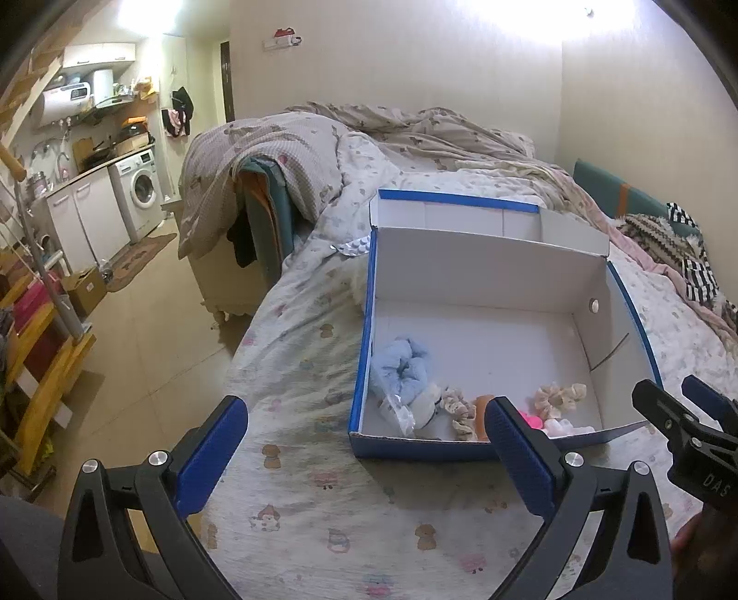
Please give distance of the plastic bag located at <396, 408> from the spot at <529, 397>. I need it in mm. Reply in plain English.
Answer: Best guess: 177 millimeters.
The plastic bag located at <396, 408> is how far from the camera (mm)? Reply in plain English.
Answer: About 263 millimeters.
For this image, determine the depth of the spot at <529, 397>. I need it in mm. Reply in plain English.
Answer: About 299 millimeters from the camera.
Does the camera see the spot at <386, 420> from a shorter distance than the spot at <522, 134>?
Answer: yes
